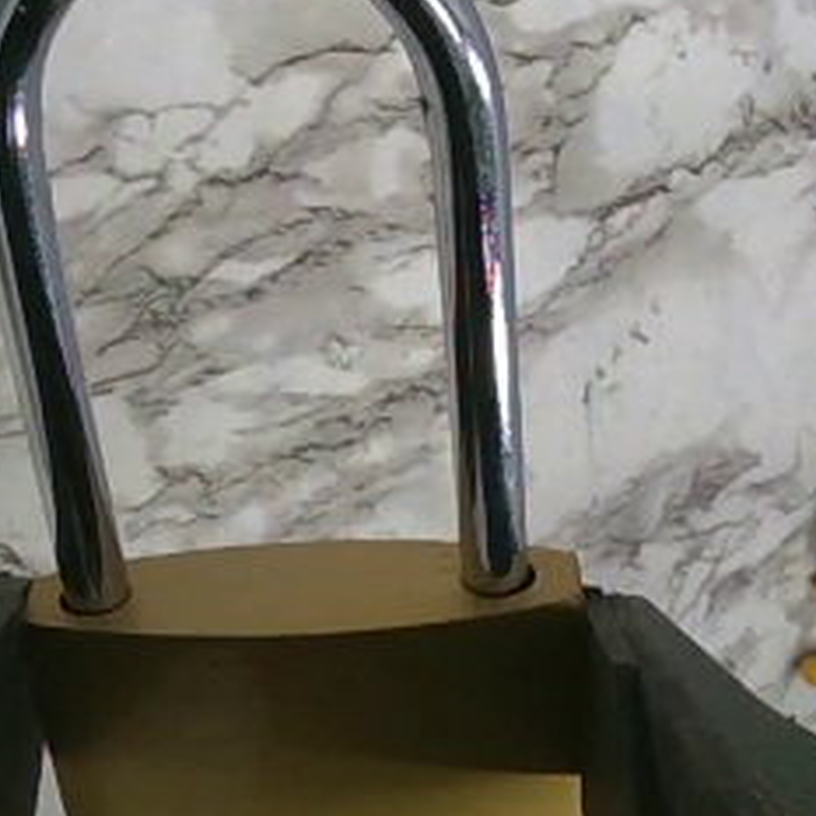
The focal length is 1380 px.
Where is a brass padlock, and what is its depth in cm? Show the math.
Location: (313, 744)
Edge pixels: (30, 430), (517, 369)
Size in pixels = √((517 - 30)² + (430 - 369)²) = 491 px
Real size ≈ 4.8 cm
Depth = focal length × real size / size in pixels = 1380 × 4.8 / 491 = 13.5 cm
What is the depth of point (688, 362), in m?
0.426
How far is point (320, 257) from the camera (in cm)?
31.1
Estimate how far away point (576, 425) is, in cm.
39.8
